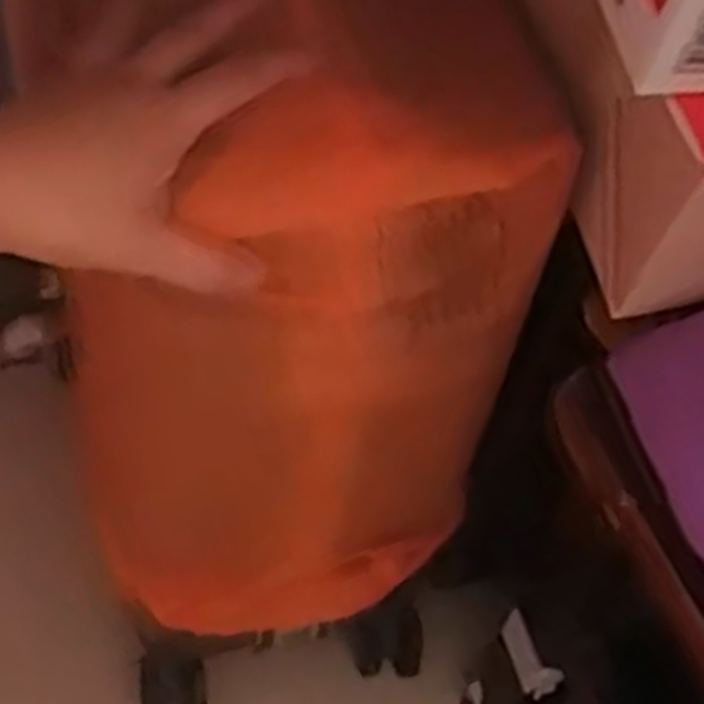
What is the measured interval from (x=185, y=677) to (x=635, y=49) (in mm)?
612

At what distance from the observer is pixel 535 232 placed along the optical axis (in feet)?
1.72

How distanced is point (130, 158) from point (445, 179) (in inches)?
5.00

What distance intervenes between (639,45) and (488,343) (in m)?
0.20

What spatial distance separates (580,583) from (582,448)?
0.28 meters

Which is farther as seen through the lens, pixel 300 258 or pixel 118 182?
pixel 300 258

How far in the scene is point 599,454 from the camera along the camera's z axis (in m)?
0.58

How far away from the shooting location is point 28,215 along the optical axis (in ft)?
1.34

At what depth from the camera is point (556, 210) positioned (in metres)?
0.52

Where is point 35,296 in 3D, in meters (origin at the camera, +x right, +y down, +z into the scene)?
(-0.301, -0.051, 1.065)

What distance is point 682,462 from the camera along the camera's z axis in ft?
1.65

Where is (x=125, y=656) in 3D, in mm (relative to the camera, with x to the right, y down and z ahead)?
(-208, 279, 1011)

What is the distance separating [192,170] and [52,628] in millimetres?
667

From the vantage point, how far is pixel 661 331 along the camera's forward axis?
21.56 inches

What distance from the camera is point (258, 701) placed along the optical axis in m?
1.00

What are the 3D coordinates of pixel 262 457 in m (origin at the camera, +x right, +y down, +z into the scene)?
(-0.046, 0.053, 0.564)

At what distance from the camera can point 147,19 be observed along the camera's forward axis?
48.3 cm

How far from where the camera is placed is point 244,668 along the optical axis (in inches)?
39.90

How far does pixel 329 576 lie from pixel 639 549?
0.743ft
